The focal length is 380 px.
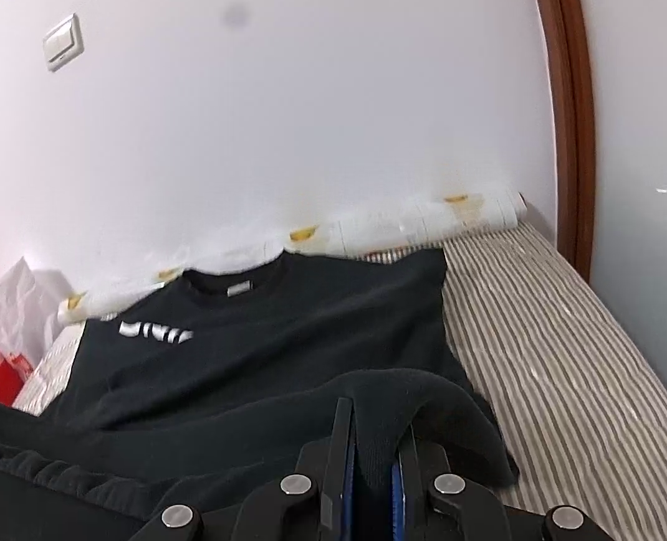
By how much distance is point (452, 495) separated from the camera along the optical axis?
0.221 feet

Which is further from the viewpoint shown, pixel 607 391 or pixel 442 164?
pixel 442 164

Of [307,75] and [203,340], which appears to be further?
[307,75]

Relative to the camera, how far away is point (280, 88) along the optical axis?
0.564 m

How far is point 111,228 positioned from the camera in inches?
25.79

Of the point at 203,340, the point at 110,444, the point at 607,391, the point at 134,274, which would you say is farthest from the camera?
the point at 134,274

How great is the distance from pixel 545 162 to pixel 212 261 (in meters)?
0.611

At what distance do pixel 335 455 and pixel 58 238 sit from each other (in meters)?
0.820

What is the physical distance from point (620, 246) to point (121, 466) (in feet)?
2.388

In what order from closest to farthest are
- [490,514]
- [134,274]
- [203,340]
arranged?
1. [490,514]
2. [203,340]
3. [134,274]

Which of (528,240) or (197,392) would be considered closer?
(197,392)

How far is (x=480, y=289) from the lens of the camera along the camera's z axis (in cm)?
42.4

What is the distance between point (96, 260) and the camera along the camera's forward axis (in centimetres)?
68.2

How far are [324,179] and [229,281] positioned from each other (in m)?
0.227

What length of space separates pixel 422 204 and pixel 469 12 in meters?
0.349

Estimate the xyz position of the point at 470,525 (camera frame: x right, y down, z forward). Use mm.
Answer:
(25, 48, 58)

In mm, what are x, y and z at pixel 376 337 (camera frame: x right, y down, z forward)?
(40, 64, 359)

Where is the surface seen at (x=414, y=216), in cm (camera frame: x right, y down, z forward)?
(12.3, -8.5, 58.3)

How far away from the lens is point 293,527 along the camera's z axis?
0.065m

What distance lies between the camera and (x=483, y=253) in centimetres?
49.2

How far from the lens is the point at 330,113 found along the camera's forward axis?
582 mm

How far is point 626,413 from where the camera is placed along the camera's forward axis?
22.7cm

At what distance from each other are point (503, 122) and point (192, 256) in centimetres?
59.5
